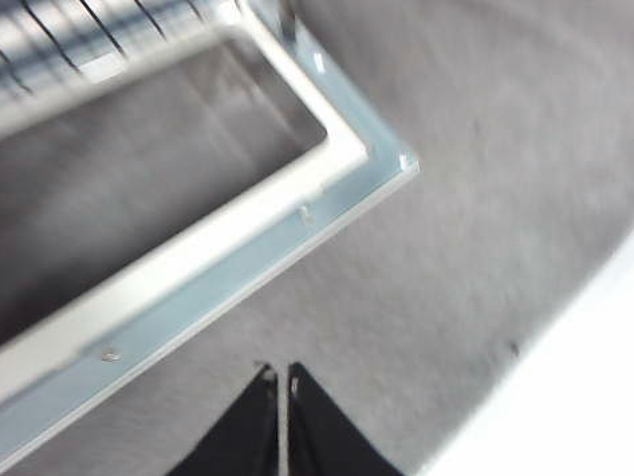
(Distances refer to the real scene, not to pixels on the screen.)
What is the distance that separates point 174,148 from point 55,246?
9.0 cm

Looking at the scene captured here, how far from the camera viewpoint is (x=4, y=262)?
29.2 cm

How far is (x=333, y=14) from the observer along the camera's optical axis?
0.449m

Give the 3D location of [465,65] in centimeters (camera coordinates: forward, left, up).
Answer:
(47.9, -11.5, 13.4)

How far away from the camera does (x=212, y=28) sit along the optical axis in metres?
0.399

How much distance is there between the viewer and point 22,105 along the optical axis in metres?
0.319

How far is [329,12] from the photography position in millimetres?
448

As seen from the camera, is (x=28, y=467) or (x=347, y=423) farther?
(x=28, y=467)

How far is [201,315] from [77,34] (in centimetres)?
16.9

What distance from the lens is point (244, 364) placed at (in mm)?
319

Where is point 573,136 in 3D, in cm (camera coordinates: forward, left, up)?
(49.1, -20.0, 8.0)

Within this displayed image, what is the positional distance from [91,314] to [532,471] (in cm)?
25.9

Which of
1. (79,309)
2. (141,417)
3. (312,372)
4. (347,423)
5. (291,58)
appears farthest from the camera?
(291,58)

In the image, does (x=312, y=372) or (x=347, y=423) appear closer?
(x=347, y=423)

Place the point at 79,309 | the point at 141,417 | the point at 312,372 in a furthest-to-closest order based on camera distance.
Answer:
the point at 312,372 > the point at 141,417 > the point at 79,309

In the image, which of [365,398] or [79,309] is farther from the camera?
[365,398]

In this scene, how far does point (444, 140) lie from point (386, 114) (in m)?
0.046

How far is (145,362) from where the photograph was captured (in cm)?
25.8

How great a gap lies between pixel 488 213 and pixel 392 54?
0.452 ft

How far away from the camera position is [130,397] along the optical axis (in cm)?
29.1

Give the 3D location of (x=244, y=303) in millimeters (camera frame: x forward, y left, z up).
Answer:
(332, 40, -36)

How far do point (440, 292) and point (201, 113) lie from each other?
0.184m

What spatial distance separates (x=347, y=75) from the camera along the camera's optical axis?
43.0 centimetres
